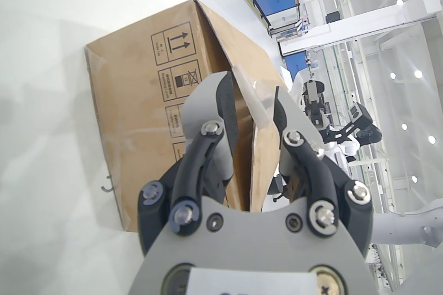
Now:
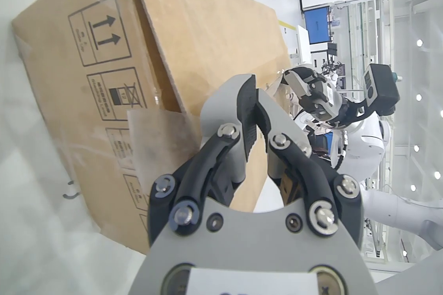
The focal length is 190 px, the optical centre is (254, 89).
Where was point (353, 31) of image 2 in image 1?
[331, 71]
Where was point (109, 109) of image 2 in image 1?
[172, 91]
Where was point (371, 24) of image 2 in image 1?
[346, 63]
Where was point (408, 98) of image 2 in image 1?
[395, 129]
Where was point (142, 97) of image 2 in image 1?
[200, 77]
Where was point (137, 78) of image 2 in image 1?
[198, 66]
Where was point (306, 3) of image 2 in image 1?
[284, 49]
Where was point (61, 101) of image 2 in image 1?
[127, 96]
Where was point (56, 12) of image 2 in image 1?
[137, 35]
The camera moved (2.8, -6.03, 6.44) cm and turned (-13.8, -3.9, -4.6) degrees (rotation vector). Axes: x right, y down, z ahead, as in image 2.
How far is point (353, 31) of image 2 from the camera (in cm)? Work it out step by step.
Match in image 1: (331, 71)
Lens distortion: small
Corrected for the turn = (331, 71) rotated by (13.8, 3.9, 4.6) degrees = (354, 29)
Parallax in y = 29 − 31 = -2 px, too small to triangulate
Estimated depth ≈ 537.0 cm
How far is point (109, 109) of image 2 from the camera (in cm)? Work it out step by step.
Match in image 1: (172, 91)
Lens distortion: too large to triangulate
Estimated depth ≈ 11.7 cm
